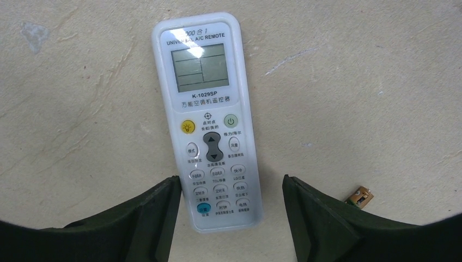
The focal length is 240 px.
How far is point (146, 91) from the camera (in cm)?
15.4
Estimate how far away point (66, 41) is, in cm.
14.7
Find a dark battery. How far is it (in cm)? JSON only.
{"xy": [360, 198], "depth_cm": 16.6}
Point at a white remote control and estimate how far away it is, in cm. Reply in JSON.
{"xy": [196, 41], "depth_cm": 12.6}
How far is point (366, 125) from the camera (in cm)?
16.1
